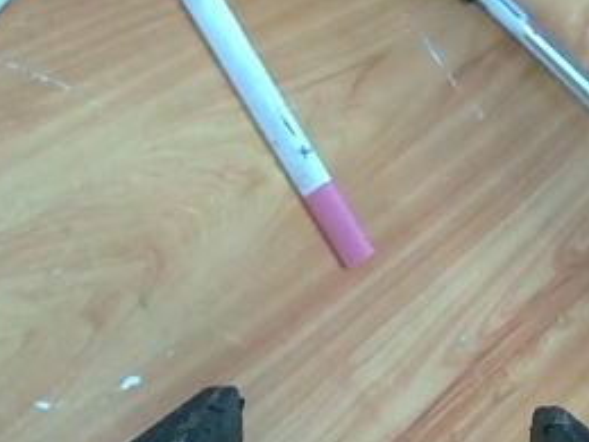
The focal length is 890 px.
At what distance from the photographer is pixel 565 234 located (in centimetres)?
37.1

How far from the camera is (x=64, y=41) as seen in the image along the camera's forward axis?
1.004 feet

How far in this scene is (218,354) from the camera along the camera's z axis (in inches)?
11.29

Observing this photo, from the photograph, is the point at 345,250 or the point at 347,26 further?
the point at 347,26

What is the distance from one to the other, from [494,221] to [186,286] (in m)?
0.135

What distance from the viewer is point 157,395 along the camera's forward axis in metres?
0.274

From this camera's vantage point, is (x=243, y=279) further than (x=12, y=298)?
Yes

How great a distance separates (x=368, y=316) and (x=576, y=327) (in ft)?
0.325

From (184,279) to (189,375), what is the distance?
0.031m

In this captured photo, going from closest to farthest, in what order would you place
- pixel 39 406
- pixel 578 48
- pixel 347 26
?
1. pixel 39 406
2. pixel 347 26
3. pixel 578 48

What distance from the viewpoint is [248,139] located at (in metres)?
0.322

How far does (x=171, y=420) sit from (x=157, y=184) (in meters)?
0.176

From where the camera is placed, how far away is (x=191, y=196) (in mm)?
304

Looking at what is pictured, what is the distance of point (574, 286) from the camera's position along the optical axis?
36.3 centimetres

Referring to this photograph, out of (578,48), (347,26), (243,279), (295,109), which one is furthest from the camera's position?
(578,48)

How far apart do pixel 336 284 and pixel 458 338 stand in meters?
0.053

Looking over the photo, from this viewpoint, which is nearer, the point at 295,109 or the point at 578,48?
the point at 295,109

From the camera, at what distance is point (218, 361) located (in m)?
0.286

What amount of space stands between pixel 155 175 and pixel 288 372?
0.079 m

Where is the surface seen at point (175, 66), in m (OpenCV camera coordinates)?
(-0.041, -0.053, 0.320)

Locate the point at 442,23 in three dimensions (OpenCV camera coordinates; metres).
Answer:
(0.064, -0.084, 0.384)

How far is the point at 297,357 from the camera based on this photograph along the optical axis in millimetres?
298

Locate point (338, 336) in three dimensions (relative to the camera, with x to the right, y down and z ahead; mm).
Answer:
(16, 40, 307)
